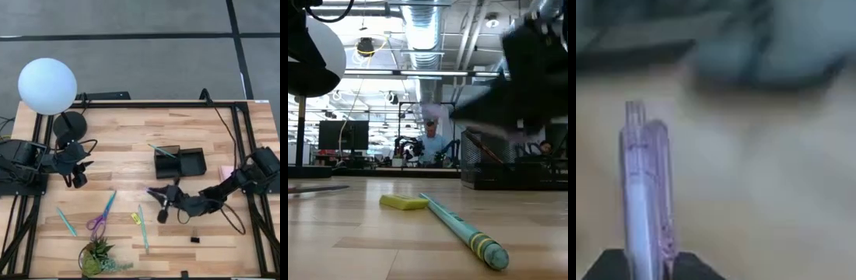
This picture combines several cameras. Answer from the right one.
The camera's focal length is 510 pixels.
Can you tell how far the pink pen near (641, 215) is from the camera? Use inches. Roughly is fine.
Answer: 4 in
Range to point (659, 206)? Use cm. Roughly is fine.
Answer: 12 cm
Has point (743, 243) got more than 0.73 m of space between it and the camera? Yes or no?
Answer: No
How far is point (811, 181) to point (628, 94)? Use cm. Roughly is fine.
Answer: 23 cm
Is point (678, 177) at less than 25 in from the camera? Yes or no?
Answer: Yes
